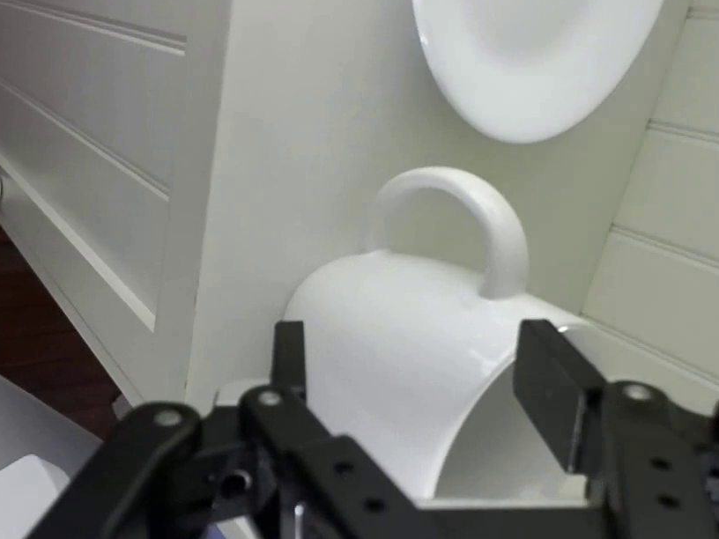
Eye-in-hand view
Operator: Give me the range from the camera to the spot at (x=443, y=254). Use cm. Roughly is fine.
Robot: 34 centimeters
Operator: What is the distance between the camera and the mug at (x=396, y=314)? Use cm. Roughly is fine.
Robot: 24 centimeters
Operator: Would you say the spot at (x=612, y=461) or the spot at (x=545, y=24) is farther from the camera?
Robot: The spot at (x=545, y=24)
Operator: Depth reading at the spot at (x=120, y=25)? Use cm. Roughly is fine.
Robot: 34 centimeters
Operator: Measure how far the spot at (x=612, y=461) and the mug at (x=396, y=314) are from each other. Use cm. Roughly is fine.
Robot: 14 centimeters
